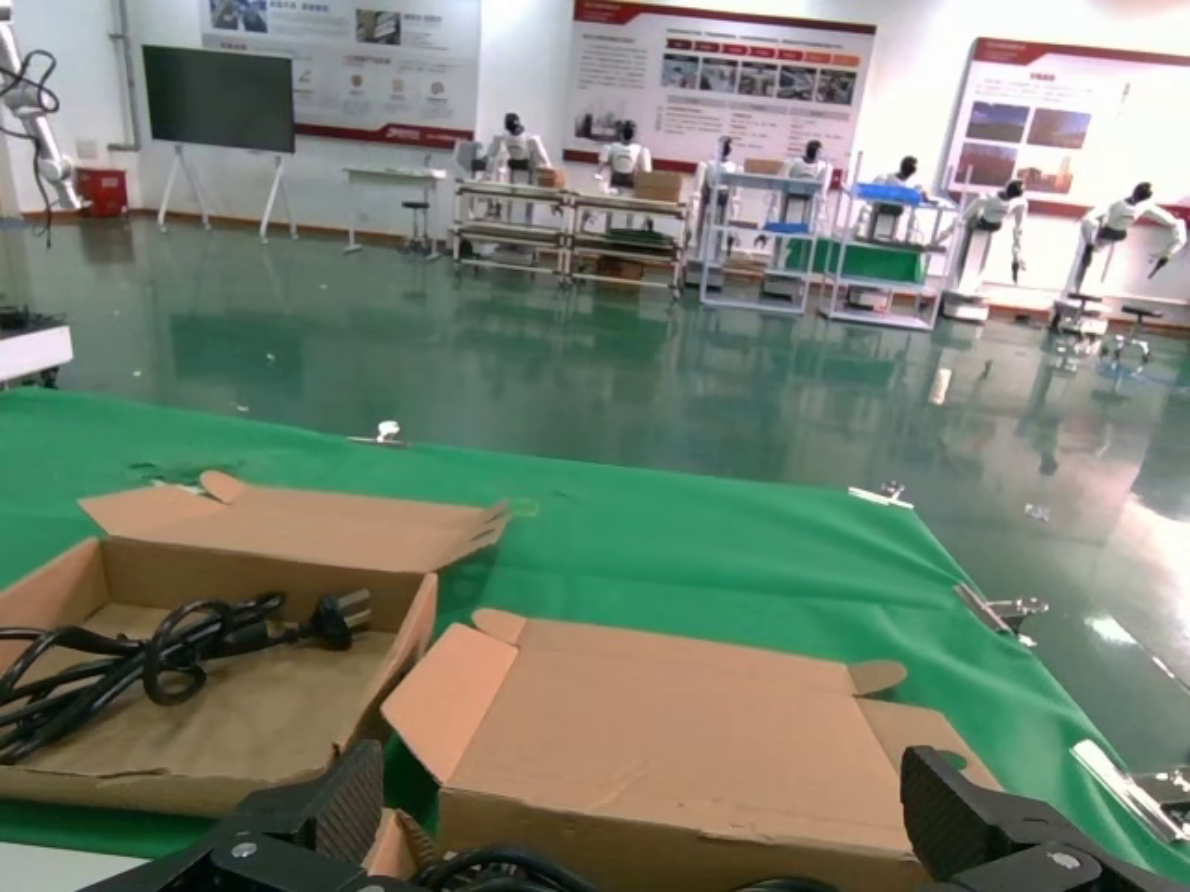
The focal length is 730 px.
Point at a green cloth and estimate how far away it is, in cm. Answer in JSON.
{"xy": [766, 565], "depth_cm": 68.0}
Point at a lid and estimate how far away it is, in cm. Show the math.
Position in the image: (300, 524)
Endpoints: (90, 498), (493, 543)
Apparent size = √((493 − 90)² + (543 − 498)²) = 406 px
Real size ≈ 31.5 cm
Depth = focal length × real size / apparent size = 730 × 31.5 / 406 = 56.6 cm
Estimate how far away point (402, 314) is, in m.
4.889
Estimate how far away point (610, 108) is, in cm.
624.7
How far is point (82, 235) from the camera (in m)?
6.115
